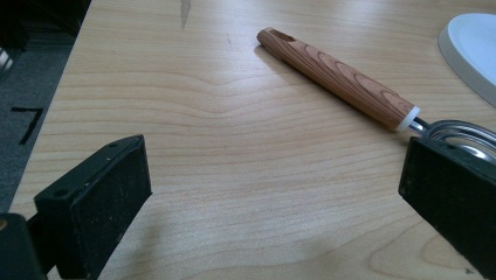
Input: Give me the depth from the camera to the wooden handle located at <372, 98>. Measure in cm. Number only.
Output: 15.5
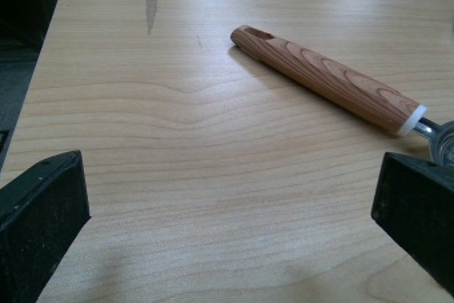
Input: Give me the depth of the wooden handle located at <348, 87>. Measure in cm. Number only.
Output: 15.7
